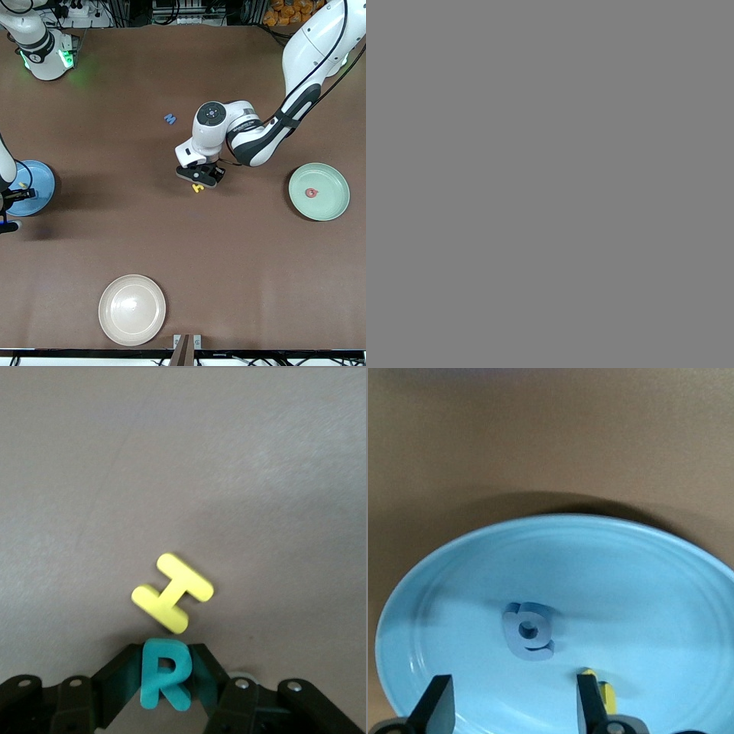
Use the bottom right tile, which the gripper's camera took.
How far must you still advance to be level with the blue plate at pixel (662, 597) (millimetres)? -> 27
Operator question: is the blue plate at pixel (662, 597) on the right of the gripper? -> Yep.
